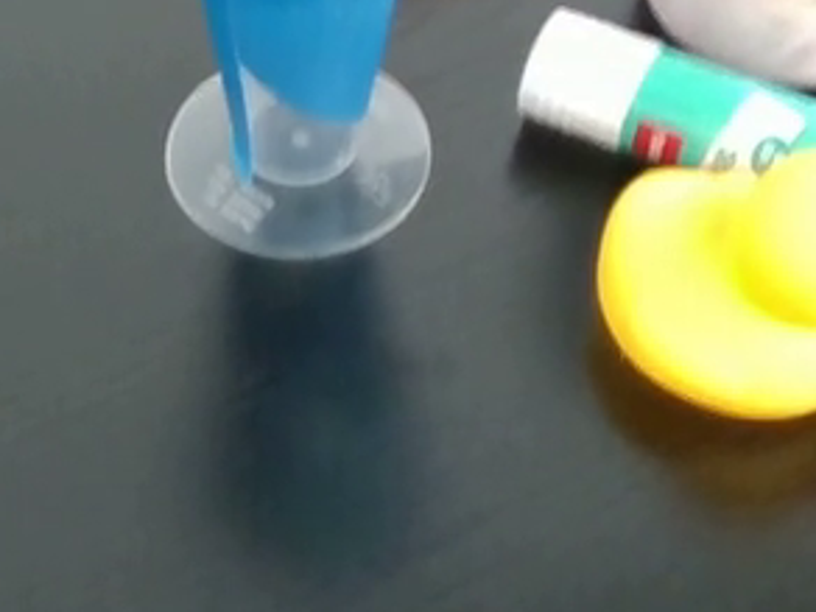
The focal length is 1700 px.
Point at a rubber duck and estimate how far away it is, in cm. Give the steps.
Pixel: (753, 289)
Edges: (752, 173), (784, 417)
Apparent size = √((784 − 752)² + (417 − 173)²) = 246 px
True size ≈ 4.1 cm
Distance = focal length × true size ÷ apparent size = 1700 × 4.1 ÷ 246 = 28.3 cm
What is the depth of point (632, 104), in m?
0.31
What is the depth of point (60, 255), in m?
0.32
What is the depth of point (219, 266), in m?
0.32
